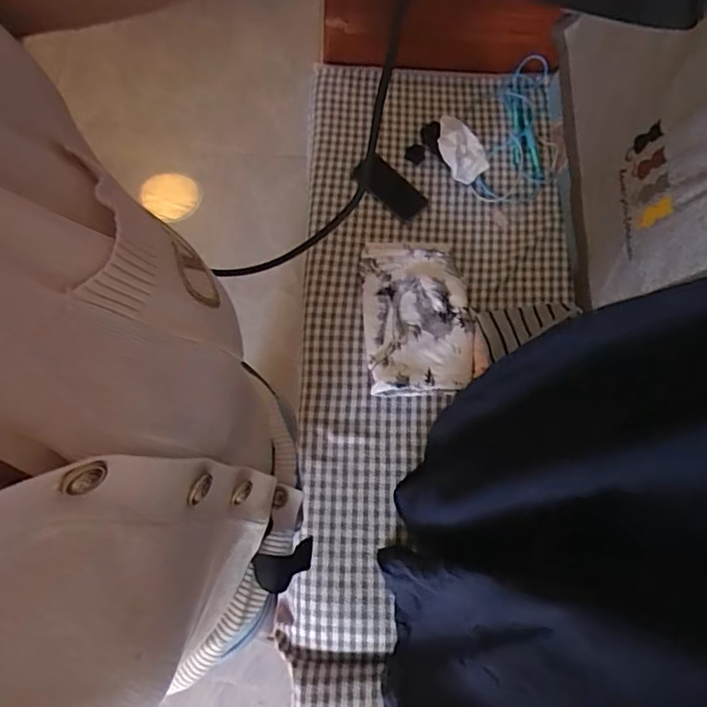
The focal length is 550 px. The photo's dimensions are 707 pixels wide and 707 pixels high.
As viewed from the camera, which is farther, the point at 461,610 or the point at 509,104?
the point at 509,104

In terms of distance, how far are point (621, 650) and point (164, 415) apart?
0.941 ft

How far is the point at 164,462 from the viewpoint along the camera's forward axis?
0.810ft

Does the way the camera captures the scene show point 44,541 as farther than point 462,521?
No

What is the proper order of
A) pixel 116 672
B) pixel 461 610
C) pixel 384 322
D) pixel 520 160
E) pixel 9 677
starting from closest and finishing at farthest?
pixel 9 677 < pixel 116 672 < pixel 461 610 < pixel 384 322 < pixel 520 160

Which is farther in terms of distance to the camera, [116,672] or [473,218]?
[473,218]

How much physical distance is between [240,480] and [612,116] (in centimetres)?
106.7

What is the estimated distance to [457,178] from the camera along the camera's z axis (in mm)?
1153

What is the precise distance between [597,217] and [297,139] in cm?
94.1

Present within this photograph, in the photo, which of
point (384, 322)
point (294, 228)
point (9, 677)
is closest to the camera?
point (9, 677)

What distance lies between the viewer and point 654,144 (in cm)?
93.4

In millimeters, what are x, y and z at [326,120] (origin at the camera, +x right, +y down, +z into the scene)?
(-61, -522, 1245)

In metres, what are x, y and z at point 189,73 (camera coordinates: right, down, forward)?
(-0.556, -0.947, 1.875)

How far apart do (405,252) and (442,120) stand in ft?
1.101

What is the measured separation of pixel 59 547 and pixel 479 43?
1337 millimetres

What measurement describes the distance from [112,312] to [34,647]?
125mm

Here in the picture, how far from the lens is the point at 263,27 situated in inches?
75.76

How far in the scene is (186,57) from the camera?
191.2 cm

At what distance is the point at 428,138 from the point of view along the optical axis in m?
1.189

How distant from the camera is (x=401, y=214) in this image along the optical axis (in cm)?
113.7

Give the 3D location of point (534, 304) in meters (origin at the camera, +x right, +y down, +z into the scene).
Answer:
(0.352, -0.095, 1.082)

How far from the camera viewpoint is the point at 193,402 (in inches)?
10.28

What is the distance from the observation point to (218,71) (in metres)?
1.844
